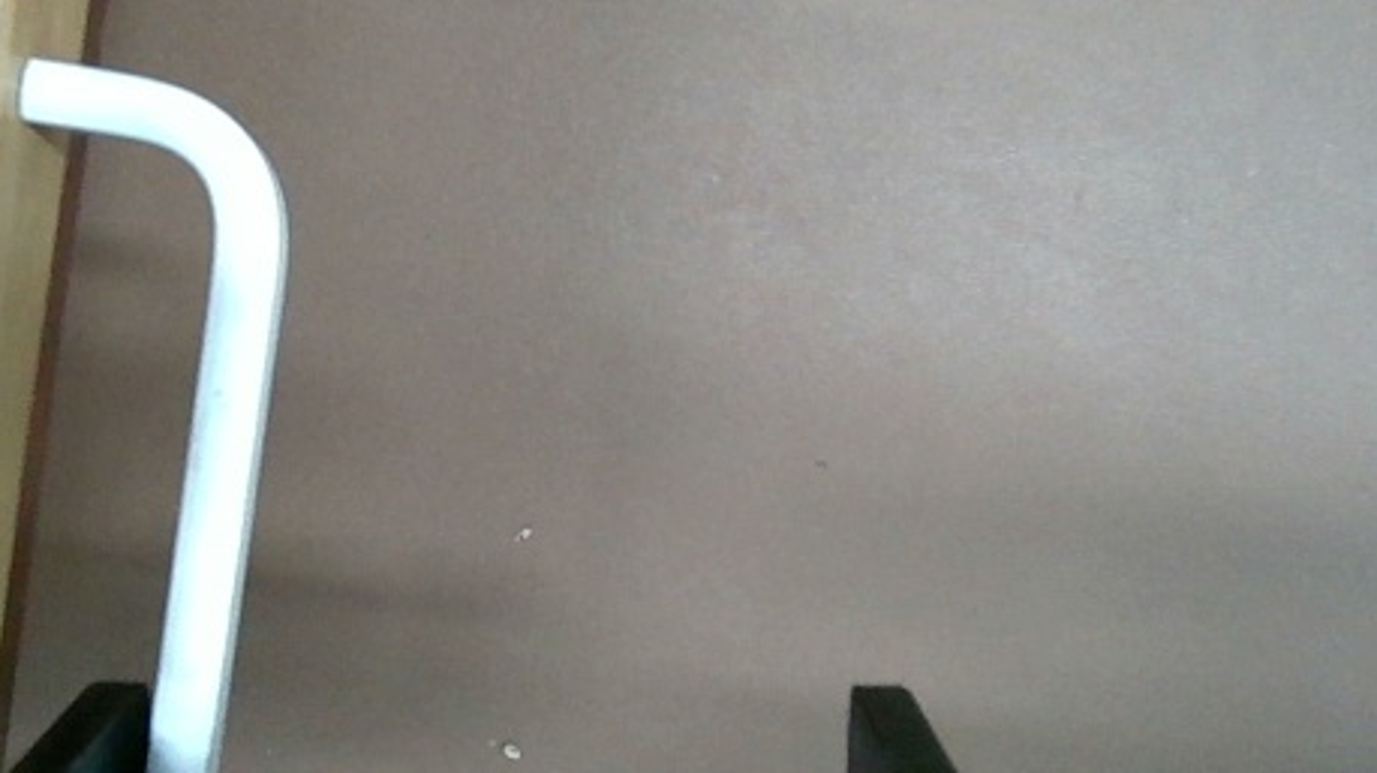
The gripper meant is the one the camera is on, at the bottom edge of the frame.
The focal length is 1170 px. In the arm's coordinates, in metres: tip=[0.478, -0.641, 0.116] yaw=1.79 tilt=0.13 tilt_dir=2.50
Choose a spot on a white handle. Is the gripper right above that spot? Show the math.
White handle: at (76, 97)
Where the gripper would land: (489, 557)
Error right in the picture ≈ -0.046 m
Error up in the picture ≈ 0.086 m
Picture right, in the arm's axes = (cos(yaw), sin(yaw)) = (cos(1.79), sin(1.79)) = (-0.217, 0.976)
Picture up, in the arm's axes = (-sin(yaw), cos(yaw)) = (-0.976, -0.217)
Move = error right × picture right + error up × picture up = -0.046 × (-0.217, 0.976) + 0.086 × (-0.976, -0.217) = (-0.074, -0.064) m
Goal = tip + move = (0.478, -0.641) + (-0.074, -0.064) = (0.404, -0.705) m
Distance to move = √((-0.074)² + (-0.064)²) = 0.098 m
Lined up (within 0.02 m)? 0.098 ≥ 0.02, so no
